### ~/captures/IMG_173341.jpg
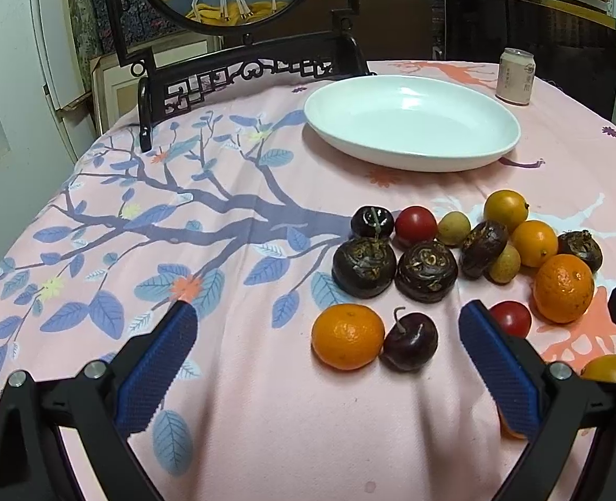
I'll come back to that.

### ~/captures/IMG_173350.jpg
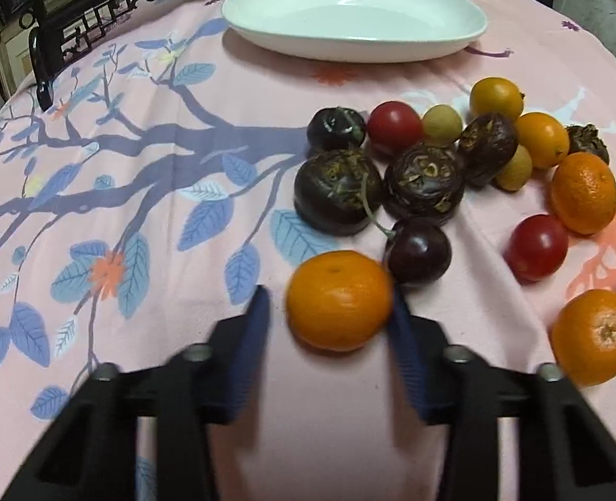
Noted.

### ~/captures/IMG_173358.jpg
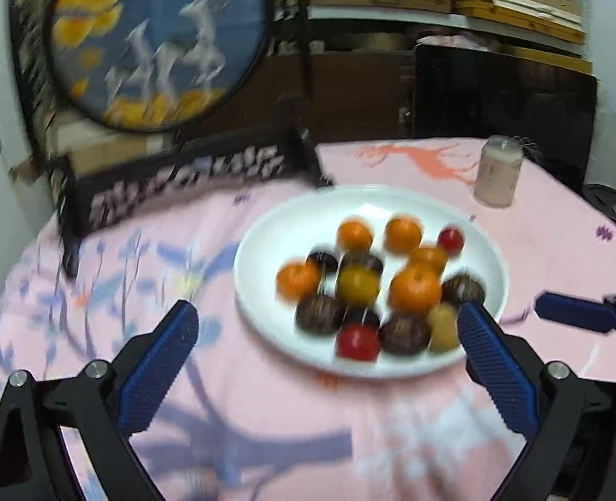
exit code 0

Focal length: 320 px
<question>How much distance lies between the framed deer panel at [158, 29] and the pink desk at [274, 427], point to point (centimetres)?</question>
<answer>42.2 cm.</answer>
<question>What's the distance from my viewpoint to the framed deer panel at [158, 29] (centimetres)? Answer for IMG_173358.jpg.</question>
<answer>28.8 cm.</answer>
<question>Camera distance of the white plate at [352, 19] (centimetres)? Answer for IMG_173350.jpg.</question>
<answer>25.8 cm.</answer>
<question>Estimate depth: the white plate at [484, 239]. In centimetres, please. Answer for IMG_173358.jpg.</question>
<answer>30.4 cm.</answer>
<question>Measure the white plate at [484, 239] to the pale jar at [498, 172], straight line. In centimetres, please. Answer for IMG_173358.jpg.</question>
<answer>14.3 cm.</answer>
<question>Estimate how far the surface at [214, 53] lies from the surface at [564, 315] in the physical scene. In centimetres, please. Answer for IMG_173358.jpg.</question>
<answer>44.4 cm.</answer>
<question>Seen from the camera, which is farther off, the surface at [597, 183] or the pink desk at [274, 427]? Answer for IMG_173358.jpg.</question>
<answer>The surface at [597, 183].</answer>
